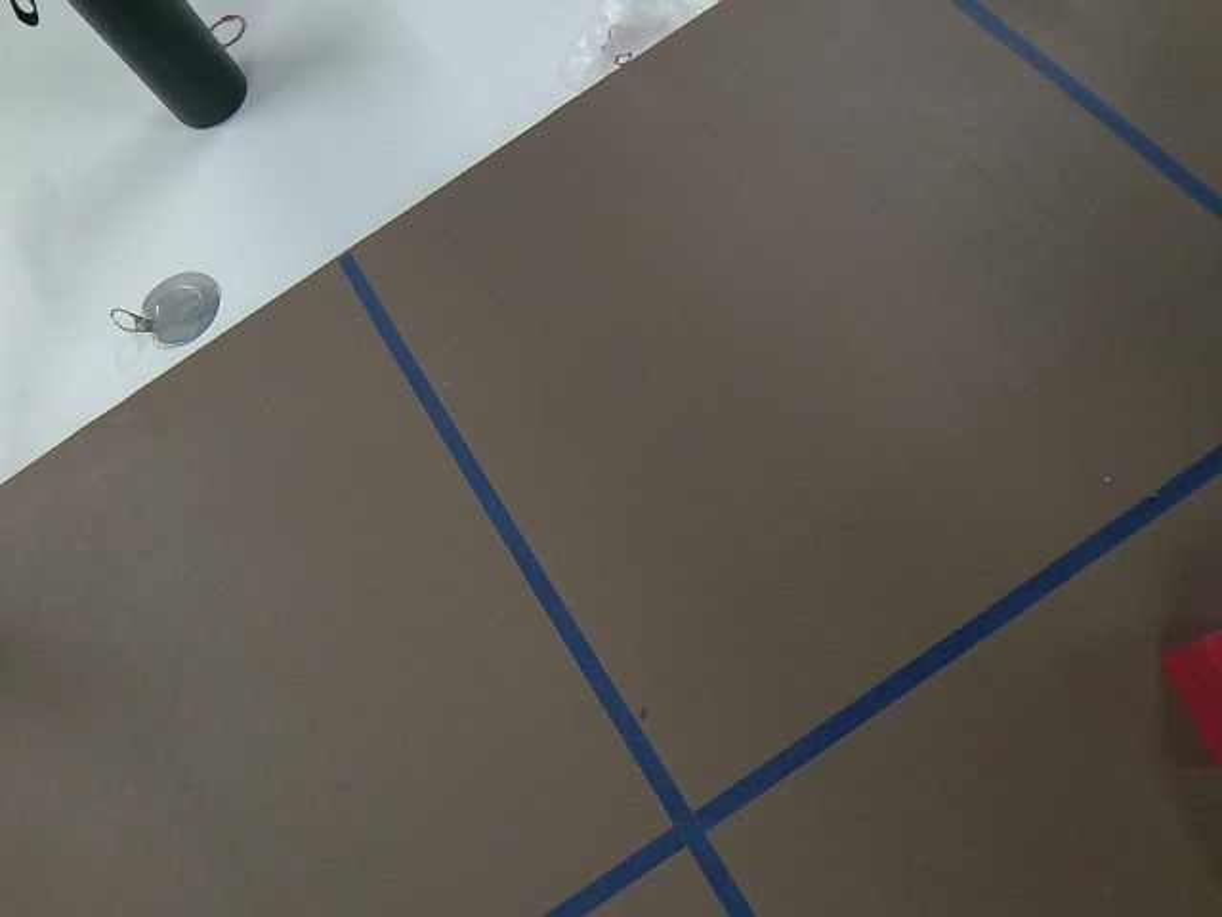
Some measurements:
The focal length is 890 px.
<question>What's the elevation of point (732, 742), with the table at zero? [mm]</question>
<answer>0 mm</answer>
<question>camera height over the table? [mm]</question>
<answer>444 mm</answer>
